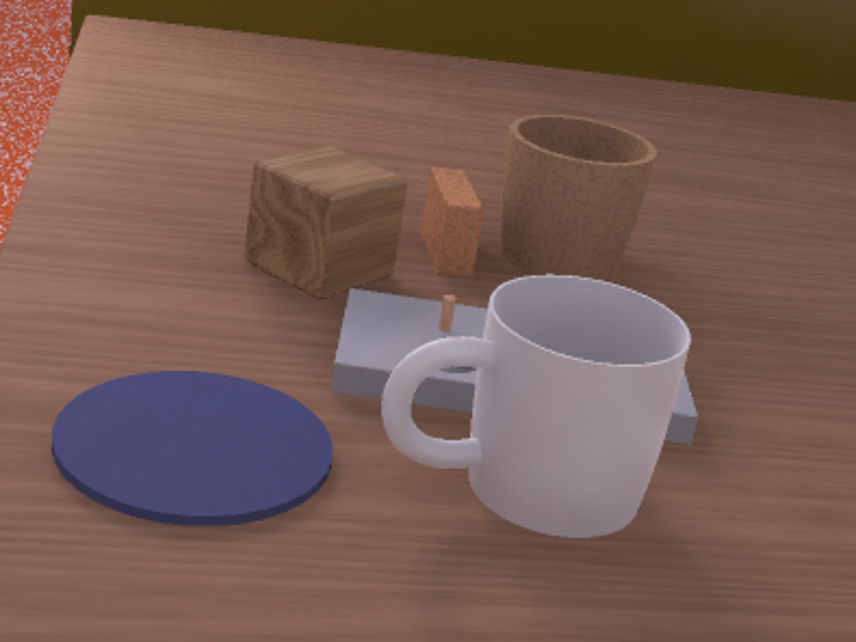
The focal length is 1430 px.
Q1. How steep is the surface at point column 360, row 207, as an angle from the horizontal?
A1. ~90 degrees

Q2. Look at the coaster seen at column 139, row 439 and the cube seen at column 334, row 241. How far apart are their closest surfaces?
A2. ~92 millimeters

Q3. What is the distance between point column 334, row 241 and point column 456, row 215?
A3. ~71 millimeters

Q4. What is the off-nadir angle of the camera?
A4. ~65 degrees

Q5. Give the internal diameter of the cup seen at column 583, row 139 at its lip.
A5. ~66 millimeters

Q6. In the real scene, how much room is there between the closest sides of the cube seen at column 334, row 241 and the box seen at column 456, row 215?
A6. ~23 millimeters

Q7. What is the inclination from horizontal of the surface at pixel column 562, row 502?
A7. ~84 degrees

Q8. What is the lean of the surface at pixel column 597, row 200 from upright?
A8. ~5 degrees

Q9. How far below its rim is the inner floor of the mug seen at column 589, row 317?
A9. ~66 millimeters

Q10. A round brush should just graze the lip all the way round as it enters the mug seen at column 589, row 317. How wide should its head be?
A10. ~69 millimeters

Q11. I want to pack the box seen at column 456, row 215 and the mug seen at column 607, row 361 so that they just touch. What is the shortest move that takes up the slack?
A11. ~150 millimeters

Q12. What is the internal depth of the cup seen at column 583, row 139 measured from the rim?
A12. ~63 millimeters

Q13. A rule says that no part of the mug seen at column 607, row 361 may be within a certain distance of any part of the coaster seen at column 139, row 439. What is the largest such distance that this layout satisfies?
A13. ~28 millimeters

